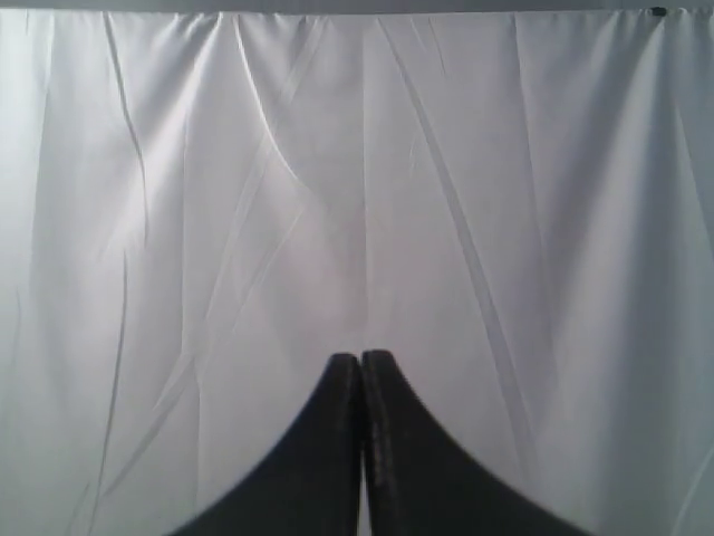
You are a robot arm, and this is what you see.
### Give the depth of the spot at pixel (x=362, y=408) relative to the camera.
3.6 inches

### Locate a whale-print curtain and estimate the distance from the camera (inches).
This photo doesn't show any whale-print curtain.

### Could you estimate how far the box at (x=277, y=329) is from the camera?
I don't see any box in this image.

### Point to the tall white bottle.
I can't find the tall white bottle in this picture.

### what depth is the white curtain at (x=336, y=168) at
30.4 inches

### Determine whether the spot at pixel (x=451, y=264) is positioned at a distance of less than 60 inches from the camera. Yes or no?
yes

